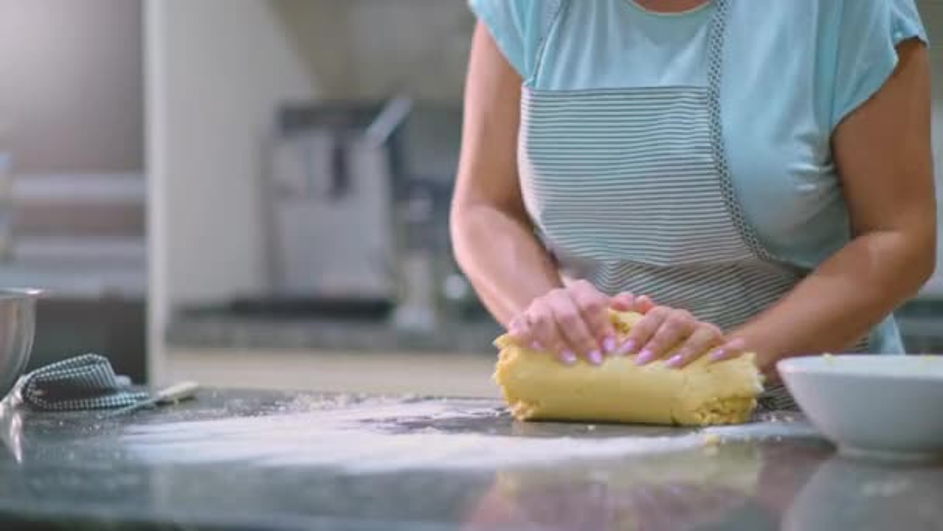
The distance of the metal appliance located at (334,204) from the dough located at (625,387) is about 1.92 m.
The Euclidean distance from the folded towel located at (76,387) to the point at (357,188) measures 1.78 m.
The estimated depth of the dough from the camera is 1.91 m.
Seen from the camera, the folded towel located at (76,387) lies at a depth of 2.01 m.
The metal appliance is at a depth of 3.78 m.
The depth of the point at (126,95) is 3.61 m.
From the point at (217,294) to the point at (126,95) it is 0.38 m.
Looking through the camera, the point at (357,188) is about 3.76 m away.
